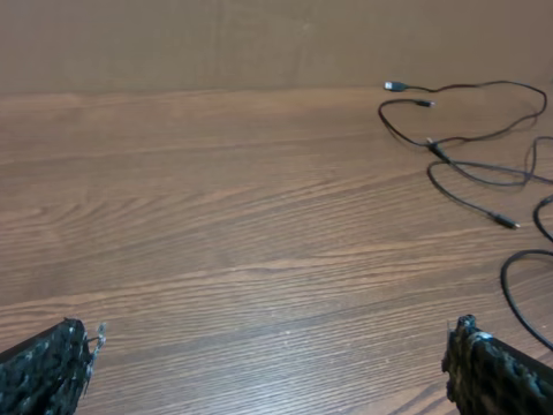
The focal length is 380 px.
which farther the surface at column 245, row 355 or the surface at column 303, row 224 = surface at column 303, row 224
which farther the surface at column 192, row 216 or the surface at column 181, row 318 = surface at column 192, row 216
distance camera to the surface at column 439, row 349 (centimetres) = 37.4
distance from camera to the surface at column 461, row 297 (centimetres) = 42.1
